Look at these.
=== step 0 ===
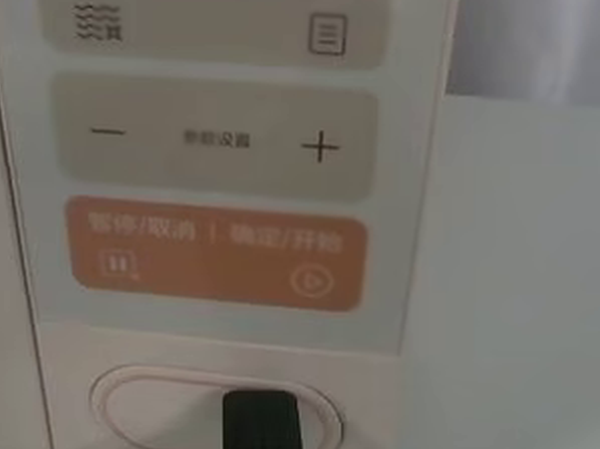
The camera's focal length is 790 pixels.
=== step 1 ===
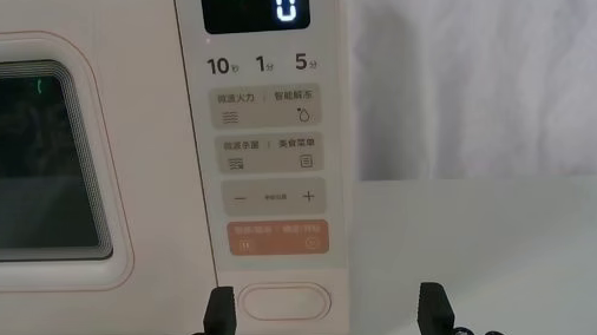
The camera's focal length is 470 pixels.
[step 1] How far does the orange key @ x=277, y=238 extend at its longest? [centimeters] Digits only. 5.8
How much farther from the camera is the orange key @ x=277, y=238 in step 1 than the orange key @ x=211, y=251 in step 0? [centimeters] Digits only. 11.6
